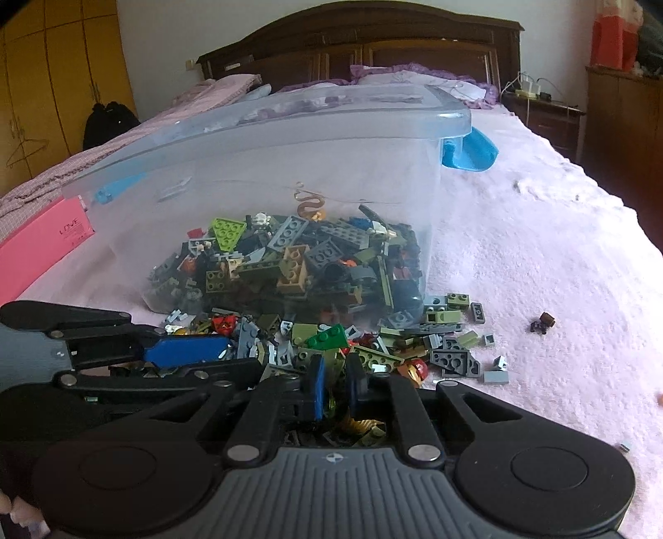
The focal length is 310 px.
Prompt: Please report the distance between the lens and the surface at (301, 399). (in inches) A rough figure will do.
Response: 4 inches.

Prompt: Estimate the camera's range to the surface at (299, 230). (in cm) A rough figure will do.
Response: 16 centimetres.

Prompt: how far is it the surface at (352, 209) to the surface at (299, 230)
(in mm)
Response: 31 millimetres.

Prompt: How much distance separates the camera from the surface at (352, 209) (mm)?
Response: 145 millimetres.

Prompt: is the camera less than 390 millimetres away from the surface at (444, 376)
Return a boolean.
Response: True

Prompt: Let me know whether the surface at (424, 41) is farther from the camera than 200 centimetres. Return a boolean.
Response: False

